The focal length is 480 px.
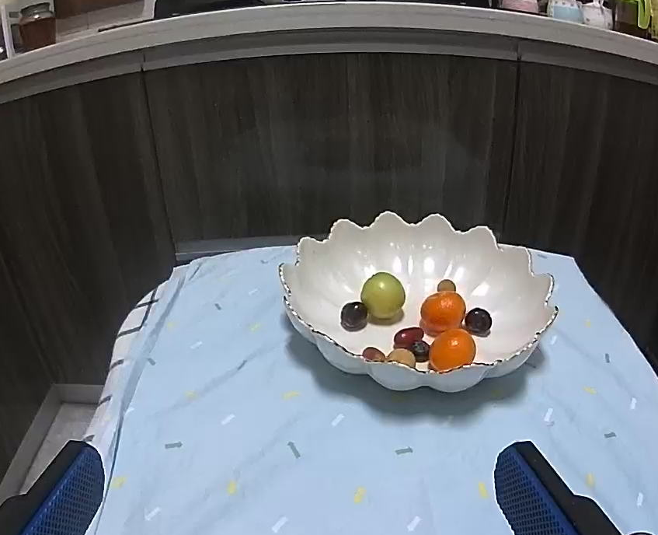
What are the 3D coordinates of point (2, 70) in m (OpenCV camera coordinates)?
(-0.539, -0.349, 0.620)

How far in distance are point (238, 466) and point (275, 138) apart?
0.532 meters

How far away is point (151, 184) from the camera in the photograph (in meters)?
0.767

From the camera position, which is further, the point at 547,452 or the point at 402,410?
the point at 402,410

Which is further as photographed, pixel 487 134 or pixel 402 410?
pixel 487 134

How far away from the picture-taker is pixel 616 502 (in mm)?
297

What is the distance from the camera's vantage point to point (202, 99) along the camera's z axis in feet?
2.303

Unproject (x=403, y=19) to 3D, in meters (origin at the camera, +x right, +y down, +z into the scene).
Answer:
(0.113, -0.366, 0.630)

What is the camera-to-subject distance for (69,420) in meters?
0.972

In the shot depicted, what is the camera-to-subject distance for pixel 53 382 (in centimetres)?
98.6

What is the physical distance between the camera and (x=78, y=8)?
3.416ft

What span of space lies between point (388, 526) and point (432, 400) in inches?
5.47

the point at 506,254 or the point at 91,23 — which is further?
the point at 91,23

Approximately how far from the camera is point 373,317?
1.713 feet

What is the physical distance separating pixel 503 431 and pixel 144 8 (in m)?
1.258

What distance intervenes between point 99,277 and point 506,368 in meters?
0.760

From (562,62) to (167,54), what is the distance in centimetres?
63.3

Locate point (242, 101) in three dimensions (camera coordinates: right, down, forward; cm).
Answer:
(-13.1, -26.1, 70.7)

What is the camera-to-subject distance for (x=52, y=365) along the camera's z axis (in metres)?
0.962

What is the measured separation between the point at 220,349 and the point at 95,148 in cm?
47.5

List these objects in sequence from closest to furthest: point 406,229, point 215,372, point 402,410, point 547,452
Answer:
1. point 547,452
2. point 402,410
3. point 215,372
4. point 406,229

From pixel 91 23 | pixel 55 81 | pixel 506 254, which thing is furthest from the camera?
pixel 91 23

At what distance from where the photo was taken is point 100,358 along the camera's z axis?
95.4 cm
